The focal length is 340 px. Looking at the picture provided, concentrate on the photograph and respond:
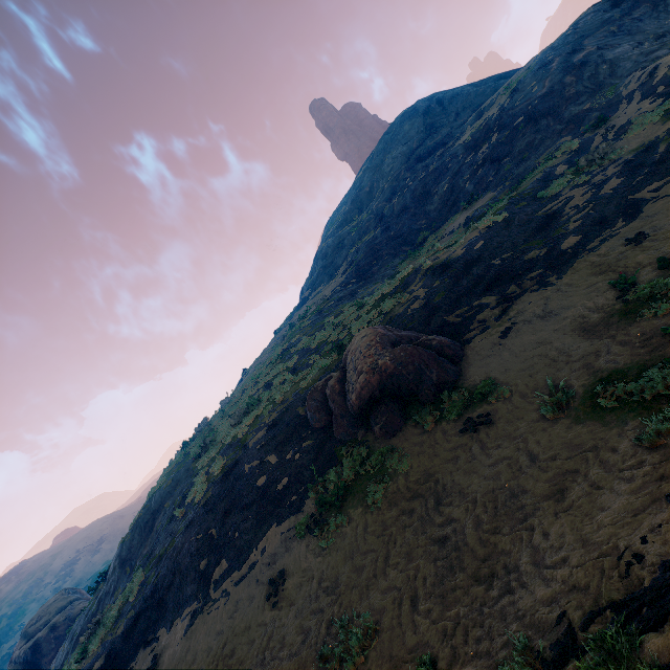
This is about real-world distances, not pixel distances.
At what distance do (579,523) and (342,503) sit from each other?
616 centimetres

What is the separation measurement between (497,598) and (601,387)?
3773mm

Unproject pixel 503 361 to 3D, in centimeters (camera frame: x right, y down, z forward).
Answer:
(435, 69, 868)

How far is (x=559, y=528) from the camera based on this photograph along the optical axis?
150 inches

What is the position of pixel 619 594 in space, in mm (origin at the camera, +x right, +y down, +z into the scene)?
(2063, 1881, 2432)

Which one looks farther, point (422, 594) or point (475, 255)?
point (475, 255)

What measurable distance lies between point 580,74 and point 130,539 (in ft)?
118

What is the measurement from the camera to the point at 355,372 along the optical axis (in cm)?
1083

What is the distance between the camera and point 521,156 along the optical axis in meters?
19.5

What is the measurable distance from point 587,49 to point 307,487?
29101 millimetres

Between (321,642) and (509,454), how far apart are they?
4.41 meters

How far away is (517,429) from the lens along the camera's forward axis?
6328 millimetres

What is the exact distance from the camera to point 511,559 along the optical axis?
4.01 m

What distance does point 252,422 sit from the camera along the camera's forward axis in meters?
15.5

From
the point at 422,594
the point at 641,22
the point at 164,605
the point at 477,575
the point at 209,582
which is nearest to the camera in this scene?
the point at 477,575

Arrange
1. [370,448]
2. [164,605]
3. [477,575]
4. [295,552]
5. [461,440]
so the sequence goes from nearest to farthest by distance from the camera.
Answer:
[477,575]
[461,440]
[295,552]
[370,448]
[164,605]

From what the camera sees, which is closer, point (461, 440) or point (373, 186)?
point (461, 440)

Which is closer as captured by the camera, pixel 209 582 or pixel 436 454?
pixel 436 454

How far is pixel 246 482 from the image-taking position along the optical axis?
12367 mm

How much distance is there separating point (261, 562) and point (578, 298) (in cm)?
1108

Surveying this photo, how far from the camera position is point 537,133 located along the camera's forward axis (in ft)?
63.7

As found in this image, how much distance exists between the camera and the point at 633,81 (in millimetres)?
15742

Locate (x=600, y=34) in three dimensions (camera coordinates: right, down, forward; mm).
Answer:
(16611, -18839, 20969)
